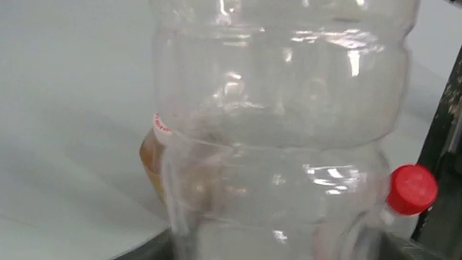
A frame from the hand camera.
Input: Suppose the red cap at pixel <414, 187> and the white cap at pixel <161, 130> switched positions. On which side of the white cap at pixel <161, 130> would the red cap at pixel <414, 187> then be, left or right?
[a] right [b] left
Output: [b]
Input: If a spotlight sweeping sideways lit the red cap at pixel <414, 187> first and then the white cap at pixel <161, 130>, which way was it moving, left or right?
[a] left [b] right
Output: [a]
